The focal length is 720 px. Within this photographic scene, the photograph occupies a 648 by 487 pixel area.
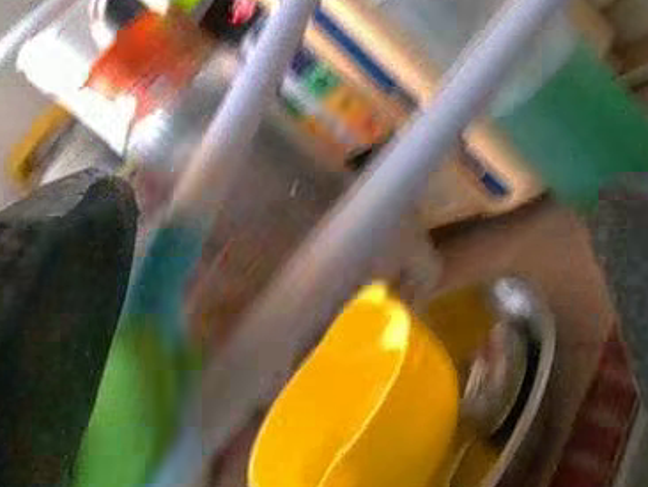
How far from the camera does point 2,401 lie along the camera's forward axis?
0.203 feet

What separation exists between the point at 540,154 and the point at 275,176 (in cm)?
17.0

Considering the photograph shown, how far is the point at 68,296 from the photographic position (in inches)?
2.87

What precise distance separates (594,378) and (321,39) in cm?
21.5

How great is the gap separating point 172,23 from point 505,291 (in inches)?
9.85

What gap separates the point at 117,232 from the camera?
88 mm

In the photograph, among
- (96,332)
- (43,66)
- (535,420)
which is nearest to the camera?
(96,332)

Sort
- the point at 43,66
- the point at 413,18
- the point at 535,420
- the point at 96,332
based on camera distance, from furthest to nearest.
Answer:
the point at 43,66 > the point at 413,18 > the point at 535,420 > the point at 96,332

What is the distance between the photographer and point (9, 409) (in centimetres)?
6.3

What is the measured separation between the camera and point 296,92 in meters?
0.430

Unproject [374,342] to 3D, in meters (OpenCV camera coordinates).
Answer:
(0.025, 0.049, 0.362)

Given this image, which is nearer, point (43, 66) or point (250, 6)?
point (250, 6)

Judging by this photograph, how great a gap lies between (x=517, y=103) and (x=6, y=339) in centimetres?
29.8

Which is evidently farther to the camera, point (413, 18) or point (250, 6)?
point (250, 6)

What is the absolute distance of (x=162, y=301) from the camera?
97 mm

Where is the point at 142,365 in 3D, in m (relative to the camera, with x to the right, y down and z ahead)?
(-0.023, 0.015, 0.093)

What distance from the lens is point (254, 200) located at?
0.453 m

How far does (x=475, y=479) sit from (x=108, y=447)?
0.217 meters

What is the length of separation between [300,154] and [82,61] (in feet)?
0.866

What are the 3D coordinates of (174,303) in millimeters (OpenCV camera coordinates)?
(-21, 8, 99)

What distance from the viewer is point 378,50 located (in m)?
0.360

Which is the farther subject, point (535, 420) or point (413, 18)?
point (413, 18)

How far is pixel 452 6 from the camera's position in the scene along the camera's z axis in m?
0.308
